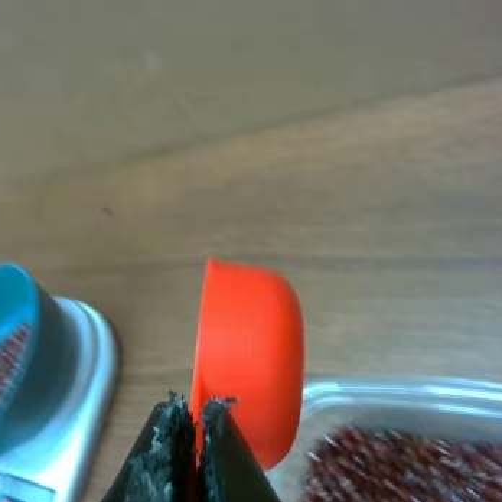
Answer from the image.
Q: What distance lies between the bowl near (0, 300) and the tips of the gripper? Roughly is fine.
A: about 16 inches
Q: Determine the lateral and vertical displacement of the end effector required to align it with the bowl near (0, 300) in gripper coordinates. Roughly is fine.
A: 8 inches to the left, then 6 inches down
